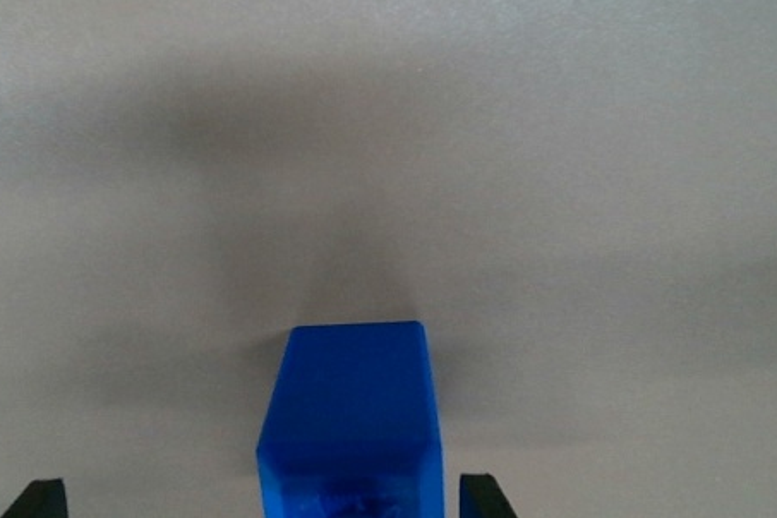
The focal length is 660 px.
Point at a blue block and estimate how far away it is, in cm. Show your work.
Location: (354, 477)
Endpoints: (260, 472), (441, 464)
Size in pixels = sqrt((441 - 260)^2 + (472 - 464)^2) = 181 px
Real size ≈ 4.4 cm
Depth = focal length * real size / size in pixels = 660 * 4.4 / 181 = 16.0 cm
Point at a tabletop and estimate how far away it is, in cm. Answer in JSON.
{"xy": [304, 38], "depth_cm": 20.3}
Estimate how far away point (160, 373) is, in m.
0.242
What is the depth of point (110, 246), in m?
0.229
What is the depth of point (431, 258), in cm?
21.9
